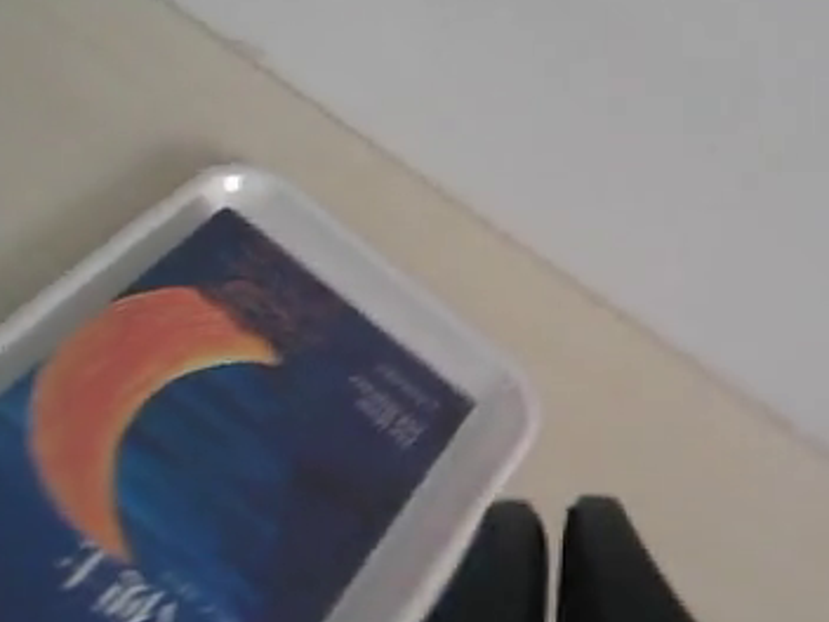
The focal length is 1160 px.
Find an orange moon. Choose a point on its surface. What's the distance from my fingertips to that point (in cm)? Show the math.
Where the fingertips would meet: at (560, 583), depth ≈ 12.0 cm
Orange moon: at (158, 335), depth ≈ 48.1 cm
Ahead = object depth − fingertip depth = 48.1 − 12.0 = 36.1 cm
Right of the fingertips ≈ -16.7 cm
Down from the fingertips ≈ -0.7 cm
Straight-line distance = √(ahead² + right² + down²) = √(36.1² + (-16.7)² + (-0.7)²) = 39.8 cm
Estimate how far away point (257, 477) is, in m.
0.468
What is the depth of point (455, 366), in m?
0.549
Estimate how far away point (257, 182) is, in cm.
55.3
